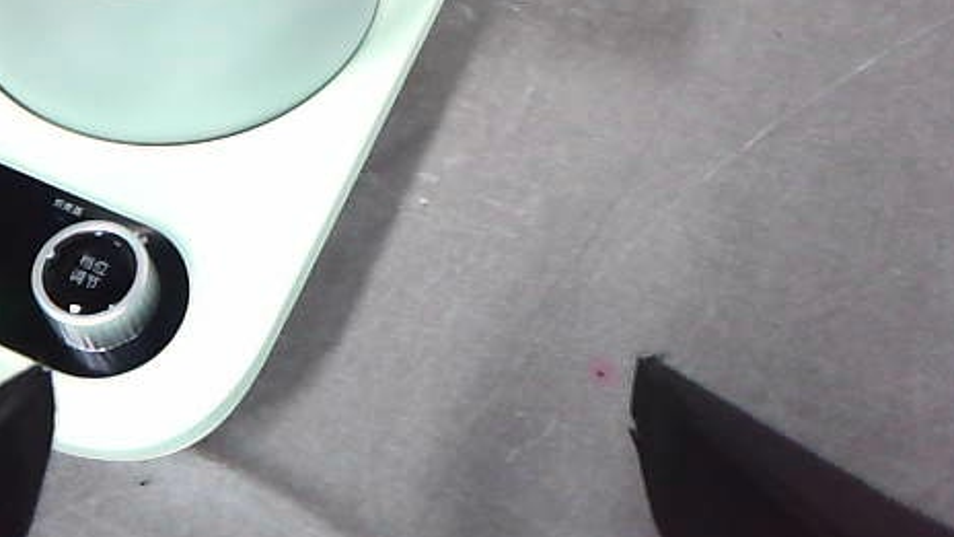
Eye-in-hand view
If a curtain were drawn across the photo starting from the right edge, would the steamer be hidden before the centre is?
no

If you stood in front of the camera looking at it, would the steamer be on your right?
yes

